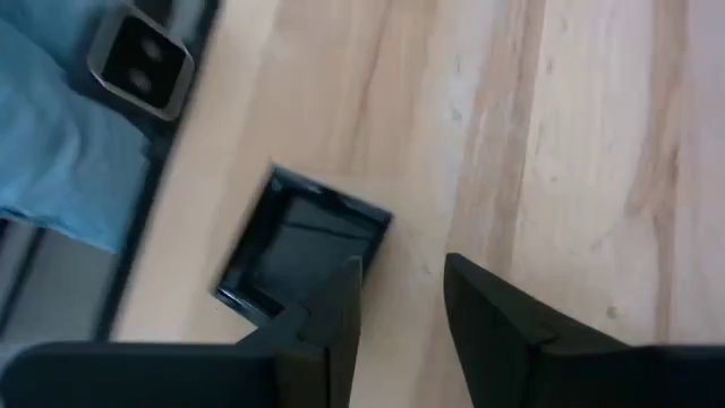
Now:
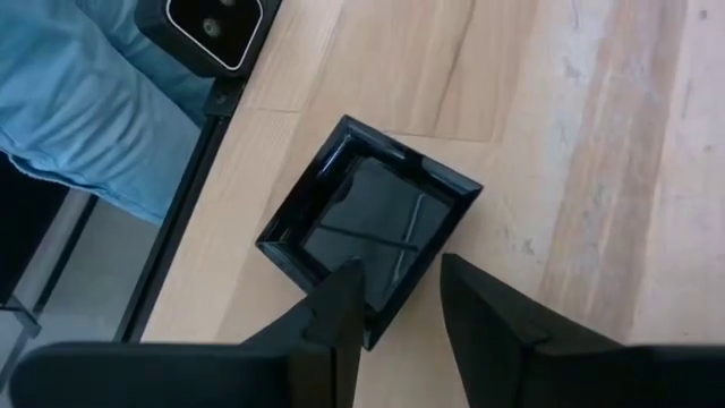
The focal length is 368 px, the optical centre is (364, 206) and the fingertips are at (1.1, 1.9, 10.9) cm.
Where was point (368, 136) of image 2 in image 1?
[296, 181]
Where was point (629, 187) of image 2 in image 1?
[499, 215]
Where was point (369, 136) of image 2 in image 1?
[297, 181]
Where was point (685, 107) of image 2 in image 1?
[538, 145]
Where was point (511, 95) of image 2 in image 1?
[409, 137]
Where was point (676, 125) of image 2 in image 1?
[532, 160]
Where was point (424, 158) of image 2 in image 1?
[345, 194]
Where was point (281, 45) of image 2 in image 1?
[210, 97]
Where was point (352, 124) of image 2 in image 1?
[281, 171]
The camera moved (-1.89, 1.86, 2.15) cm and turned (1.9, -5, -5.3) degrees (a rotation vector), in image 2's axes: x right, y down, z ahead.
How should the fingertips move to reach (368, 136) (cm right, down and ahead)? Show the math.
In image 1: (296, 181)
Lens distortion: small
Without the rotation = (296, 181) rotated by (-1.9, 5, 5.3) degrees = (331, 189)
Parallax in y = 189 − 136 = 53 px
Pixels from centre = 189 − 206 = -17 px
Depth = (focal length × move down − pixels from centre × move ahead) ÷ parallax = (368 × 1.86 − (-17) × 2.15) ÷ 53 = (684.48 − (-36.55)) ÷ 53 = 721.03 ÷ 53 = 13.6 cm
Right of the camera = (x − centre x) × depth ÷ focal length = (368 − 364) × 13.6 ÷ 368 = 0.1 cm
Down from the camera = (y − centre y) × depth ÷ focal length = (136 − 206) × 13.6 ÷ 368 = -2.6 cm
Offset = (right, down, depth) − fingertips = (0.1, -2.6, 13.6) − (1.1, 1.9, 10.9) = (-1.0, -4.5, 2.7) cm
Between the fingers? no
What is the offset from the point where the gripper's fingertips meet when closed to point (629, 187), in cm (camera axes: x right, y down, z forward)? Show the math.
In image 1: (499, 215)
Lens distortion: small
Without the rotation = (499, 215) rotated by (-1.9, 5, 5.3) degrees = (535, 242)
Parallax in x = 535 − 629 = -94 px
Pixels from centre = 535 − 364 = 171 px
Depth = (focal length × move right − pixels from centre × move ahead) ÷ parallax = (368 × (-1.89) − 171 × 2.15) ÷ (-94) = (-695.52 − 367.65) ÷ (-94) = -1063.17 ÷ (-94) = 11.3 cm
Right of the camera = (x − centre x) × depth ÷ focal length = (629 − 364) × 11.3 ÷ 368 = 8.1 cm
Down from the camera = (y − centre y) × depth ÷ focal length = (187 − 206) × 11.3 ÷ 368 = -0.6 cm
Offset = (right, down, depth) − fingertips = (8.1, -0.6, 11.3) − (1.1, 1.9, 10.9) = (7.0, -2.5, 0.4) cm
Between the fingers? no
